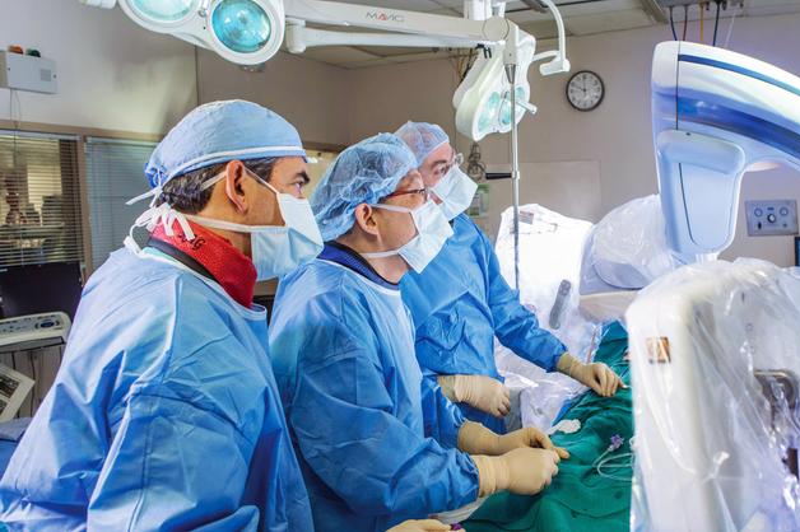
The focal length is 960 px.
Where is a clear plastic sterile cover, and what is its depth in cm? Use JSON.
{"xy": [542, 295], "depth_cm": 291.4}
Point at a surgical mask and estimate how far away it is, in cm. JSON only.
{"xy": [275, 238], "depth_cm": 153.2}
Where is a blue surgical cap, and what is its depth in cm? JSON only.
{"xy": [222, 139], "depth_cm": 150.3}
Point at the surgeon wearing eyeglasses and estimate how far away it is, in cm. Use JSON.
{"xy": [475, 301], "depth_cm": 235.1}
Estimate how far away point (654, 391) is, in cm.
116.1
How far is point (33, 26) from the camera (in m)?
3.707
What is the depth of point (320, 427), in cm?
154.4
